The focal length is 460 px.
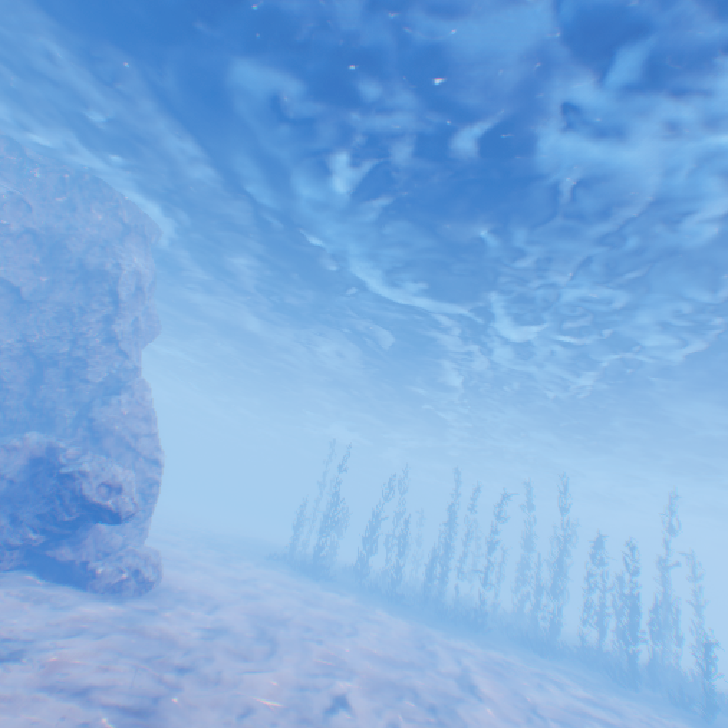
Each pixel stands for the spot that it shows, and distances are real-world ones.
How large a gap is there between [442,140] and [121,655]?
43.0 feet

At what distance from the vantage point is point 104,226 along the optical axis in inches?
700

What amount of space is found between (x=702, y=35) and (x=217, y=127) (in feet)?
39.3

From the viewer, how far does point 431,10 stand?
8790mm

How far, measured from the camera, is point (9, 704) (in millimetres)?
6160

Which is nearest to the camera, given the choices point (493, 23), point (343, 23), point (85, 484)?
point (493, 23)

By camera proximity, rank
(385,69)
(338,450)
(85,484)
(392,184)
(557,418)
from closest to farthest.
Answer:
(385,69) → (85,484) → (392,184) → (557,418) → (338,450)

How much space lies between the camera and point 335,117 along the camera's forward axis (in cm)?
1193

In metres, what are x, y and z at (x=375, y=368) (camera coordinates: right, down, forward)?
(0.82, 0.18, 30.50)

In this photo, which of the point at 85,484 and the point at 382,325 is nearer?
the point at 85,484

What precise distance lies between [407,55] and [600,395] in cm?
2093

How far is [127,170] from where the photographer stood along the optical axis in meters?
16.8

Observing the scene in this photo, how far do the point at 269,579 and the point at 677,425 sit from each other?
2328cm

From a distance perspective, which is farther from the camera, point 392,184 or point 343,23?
point 392,184

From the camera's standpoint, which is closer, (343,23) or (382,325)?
(343,23)

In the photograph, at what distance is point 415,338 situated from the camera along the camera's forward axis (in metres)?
24.1

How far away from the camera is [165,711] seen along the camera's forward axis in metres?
7.05

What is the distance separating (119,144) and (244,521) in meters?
50.8

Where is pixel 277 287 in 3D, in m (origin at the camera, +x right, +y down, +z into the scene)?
(-4.26, -3.87, 22.87)

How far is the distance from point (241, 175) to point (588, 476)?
41.4 meters

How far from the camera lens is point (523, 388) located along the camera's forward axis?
2680 centimetres

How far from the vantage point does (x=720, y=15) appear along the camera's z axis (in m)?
7.56

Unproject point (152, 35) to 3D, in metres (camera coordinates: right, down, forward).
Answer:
(-5.22, -8.19, 11.08)
